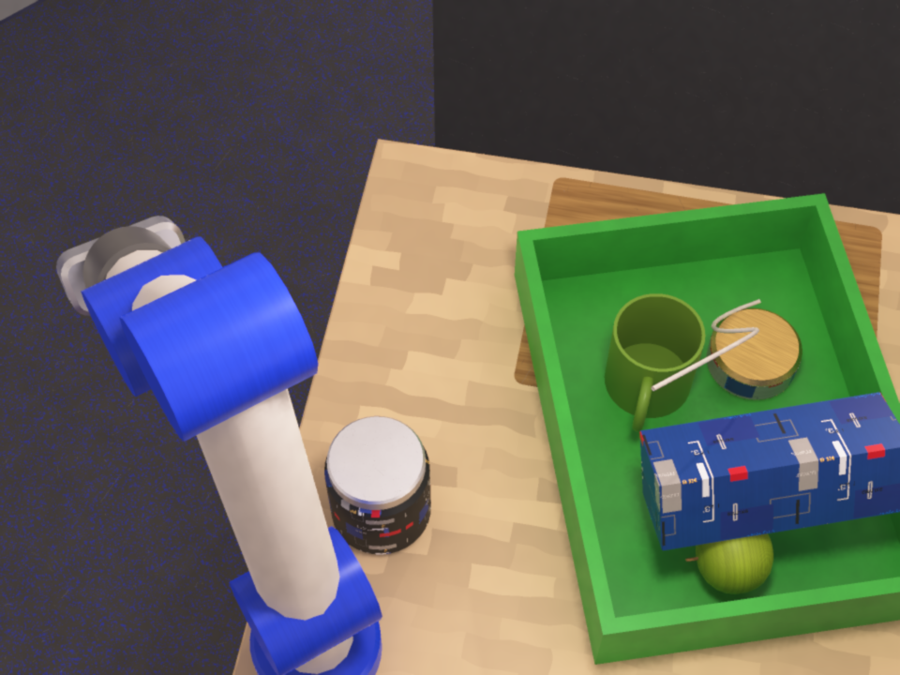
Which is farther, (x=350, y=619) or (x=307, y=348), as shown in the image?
(x=350, y=619)

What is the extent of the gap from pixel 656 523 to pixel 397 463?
0.222 metres

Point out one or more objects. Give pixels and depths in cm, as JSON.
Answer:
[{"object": "jar", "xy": [379, 485], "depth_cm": 115.6}, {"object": "can", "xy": [756, 357], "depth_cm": 129.7}]

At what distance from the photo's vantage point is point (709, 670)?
3.880 ft

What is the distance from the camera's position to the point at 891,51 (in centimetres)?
171.4

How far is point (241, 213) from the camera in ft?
8.222

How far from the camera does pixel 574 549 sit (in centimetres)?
122.0

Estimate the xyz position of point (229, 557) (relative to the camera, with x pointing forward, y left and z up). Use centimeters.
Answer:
(216.6, 34.1, -34.0)

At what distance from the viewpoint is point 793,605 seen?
1134 mm

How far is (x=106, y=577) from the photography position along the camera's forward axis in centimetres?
214.9

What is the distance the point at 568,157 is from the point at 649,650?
976 millimetres

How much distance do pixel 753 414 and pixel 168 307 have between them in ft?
1.844

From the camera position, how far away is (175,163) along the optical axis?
2.564m

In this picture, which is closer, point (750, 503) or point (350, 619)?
point (350, 619)

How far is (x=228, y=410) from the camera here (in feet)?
2.700

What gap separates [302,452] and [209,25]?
6.473ft

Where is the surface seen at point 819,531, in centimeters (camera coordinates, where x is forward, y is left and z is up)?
(124.5, -32.8, -17.2)

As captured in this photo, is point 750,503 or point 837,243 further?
point 837,243
